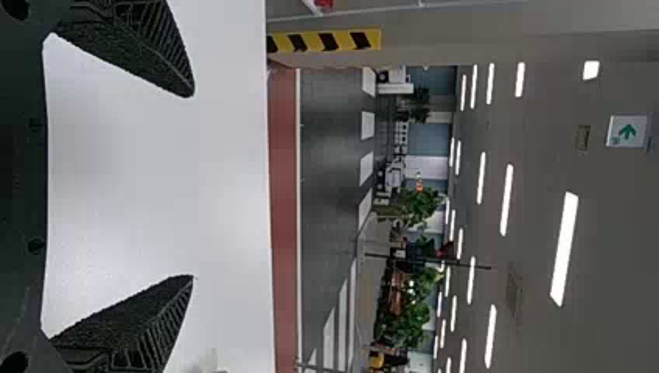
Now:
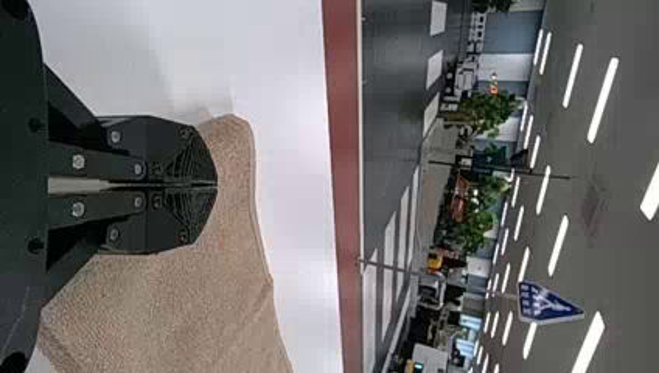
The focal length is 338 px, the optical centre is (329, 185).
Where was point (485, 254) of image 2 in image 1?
[426, 347]
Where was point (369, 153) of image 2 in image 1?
[307, 247]
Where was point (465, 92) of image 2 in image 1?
[395, 189]
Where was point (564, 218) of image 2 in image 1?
[492, 308]
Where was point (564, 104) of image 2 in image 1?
[478, 201]
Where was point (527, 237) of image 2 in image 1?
[462, 328]
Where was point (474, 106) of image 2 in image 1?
[404, 201]
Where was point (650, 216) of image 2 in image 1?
[559, 303]
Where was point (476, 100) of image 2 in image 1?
[404, 196]
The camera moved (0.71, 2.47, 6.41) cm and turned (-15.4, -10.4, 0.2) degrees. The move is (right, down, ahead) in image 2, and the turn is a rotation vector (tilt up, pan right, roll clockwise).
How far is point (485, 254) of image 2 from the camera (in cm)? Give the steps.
Same point in image 1: (426, 347)
Lens distortion: small
Corrected for the turn = (426, 347) rotated by (15.4, 10.4, -0.2) degrees = (485, 252)
Parallax in y = 252 - 254 = -2 px, too small to triangulate
Depth ≈ 1249.8 cm
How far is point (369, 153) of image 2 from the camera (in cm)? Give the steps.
Same point in image 1: (307, 247)
Lens distortion: small
Corrected for the turn = (307, 247) rotated by (15.4, 10.4, -0.2) degrees = (369, 155)
Parallax in y = 155 - 153 = 2 px, too small to triangulate
Depth ≈ 362.6 cm
